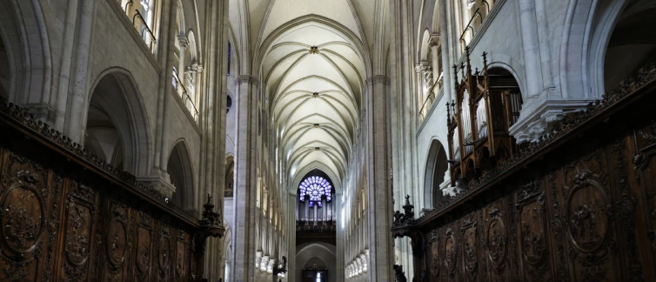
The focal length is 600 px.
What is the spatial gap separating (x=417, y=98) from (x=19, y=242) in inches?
529

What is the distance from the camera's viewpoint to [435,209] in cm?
1214

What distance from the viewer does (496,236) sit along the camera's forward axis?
885 centimetres

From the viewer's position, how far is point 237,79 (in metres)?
27.5

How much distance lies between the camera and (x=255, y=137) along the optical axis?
2801 cm

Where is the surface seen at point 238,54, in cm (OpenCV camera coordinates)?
(-409, -396, 2723)

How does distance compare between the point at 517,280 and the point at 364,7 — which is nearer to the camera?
the point at 517,280

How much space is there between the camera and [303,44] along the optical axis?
32.0 metres

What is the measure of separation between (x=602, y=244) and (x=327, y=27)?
24.4 meters

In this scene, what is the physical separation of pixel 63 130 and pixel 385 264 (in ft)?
61.1

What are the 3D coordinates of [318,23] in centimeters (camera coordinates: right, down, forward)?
(-45, -571, 2918)

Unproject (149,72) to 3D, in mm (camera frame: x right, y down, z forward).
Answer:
(-3742, -1429, 12383)

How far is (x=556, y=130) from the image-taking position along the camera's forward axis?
6.71m

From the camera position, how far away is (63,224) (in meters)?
7.01

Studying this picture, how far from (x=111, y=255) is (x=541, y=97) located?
6381 mm

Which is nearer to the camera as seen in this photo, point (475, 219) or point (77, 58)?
point (77, 58)

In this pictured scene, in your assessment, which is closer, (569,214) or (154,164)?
(569,214)

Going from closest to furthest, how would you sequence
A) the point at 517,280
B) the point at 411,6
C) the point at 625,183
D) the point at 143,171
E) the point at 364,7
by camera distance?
the point at 625,183, the point at 517,280, the point at 143,171, the point at 411,6, the point at 364,7

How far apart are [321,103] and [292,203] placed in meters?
14.6

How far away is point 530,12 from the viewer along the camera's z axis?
28.9 ft

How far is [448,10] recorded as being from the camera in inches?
544

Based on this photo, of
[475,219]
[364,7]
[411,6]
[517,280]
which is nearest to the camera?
[517,280]

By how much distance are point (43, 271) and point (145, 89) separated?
610cm
